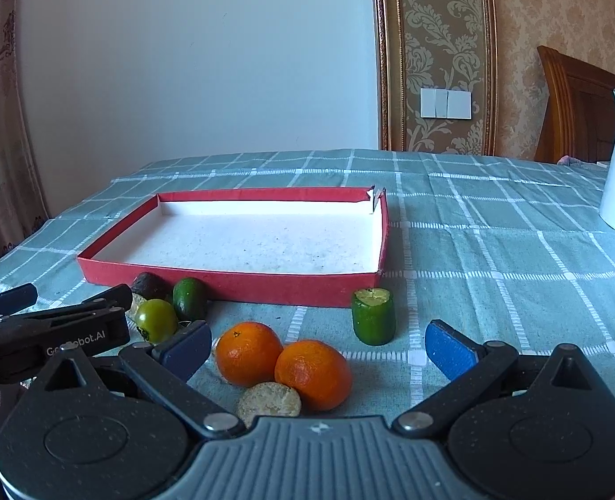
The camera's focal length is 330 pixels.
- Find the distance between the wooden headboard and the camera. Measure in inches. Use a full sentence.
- The wooden headboard is at a depth of 32.2 in.
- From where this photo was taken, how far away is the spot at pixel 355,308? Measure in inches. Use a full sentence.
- Measured from the camera, the spot at pixel 355,308 is 9.2 in away.
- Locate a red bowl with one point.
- I don't see the red bowl anywhere in the frame.
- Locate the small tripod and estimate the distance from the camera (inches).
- I can't spot any small tripod.
